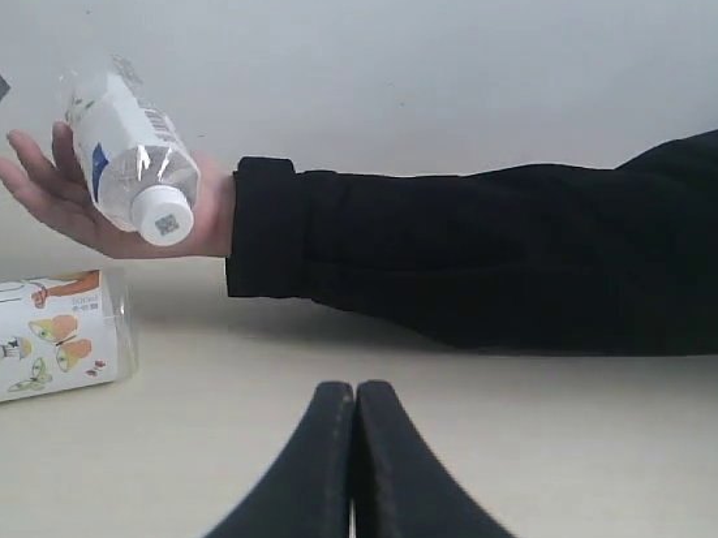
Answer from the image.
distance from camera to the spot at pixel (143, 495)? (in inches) It's 13.0in away.
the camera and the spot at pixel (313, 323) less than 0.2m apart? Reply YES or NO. NO
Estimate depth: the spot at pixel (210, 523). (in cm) The camera is 31.9cm from the spot at pixel (210, 523).
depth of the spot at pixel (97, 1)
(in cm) 56.5cm or so.
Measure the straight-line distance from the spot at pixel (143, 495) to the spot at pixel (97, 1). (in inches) Straight line: 17.3in.
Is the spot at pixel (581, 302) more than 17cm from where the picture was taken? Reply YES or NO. YES
